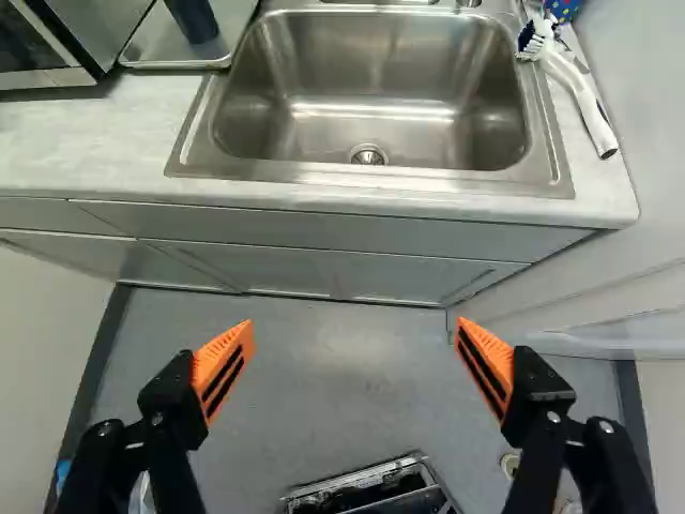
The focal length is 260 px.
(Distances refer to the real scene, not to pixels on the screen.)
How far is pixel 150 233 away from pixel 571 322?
85.3 centimetres

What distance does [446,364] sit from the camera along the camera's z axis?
3.541 feet

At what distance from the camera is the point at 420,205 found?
376mm

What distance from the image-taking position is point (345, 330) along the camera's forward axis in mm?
1125

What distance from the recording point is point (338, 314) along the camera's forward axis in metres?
1.15

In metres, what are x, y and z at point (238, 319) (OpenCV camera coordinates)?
(-0.509, 0.233, 1.141)

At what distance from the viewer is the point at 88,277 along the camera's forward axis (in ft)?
3.38

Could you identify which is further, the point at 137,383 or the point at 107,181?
the point at 137,383

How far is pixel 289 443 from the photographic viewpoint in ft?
3.26

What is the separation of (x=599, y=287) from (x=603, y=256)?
0.165 feet

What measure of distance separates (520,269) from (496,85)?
1.274 ft

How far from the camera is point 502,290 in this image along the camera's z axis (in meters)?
0.68

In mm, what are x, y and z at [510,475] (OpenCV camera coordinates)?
(591, 783, 947)

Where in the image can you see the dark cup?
(194, 19)

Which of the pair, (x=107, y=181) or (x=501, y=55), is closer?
(x=107, y=181)

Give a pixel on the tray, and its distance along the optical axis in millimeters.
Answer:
[151,45], 473 millimeters

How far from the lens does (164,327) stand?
1131 mm

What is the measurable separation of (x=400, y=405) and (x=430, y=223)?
887 mm

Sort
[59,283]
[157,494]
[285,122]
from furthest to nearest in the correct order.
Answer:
[59,283]
[285,122]
[157,494]
